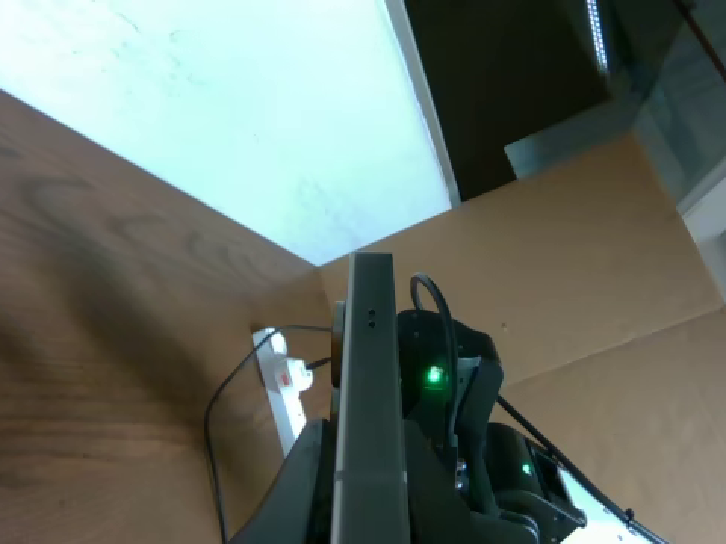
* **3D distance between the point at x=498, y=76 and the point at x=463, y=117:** 3.8 inches
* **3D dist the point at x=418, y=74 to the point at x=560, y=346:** 23.7 inches
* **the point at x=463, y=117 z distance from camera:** 36.2 inches
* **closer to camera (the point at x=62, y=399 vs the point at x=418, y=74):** the point at x=62, y=399
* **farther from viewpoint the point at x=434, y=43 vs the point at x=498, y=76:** the point at x=498, y=76
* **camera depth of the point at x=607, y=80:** 39.3 inches
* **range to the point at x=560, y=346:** 37.7 inches
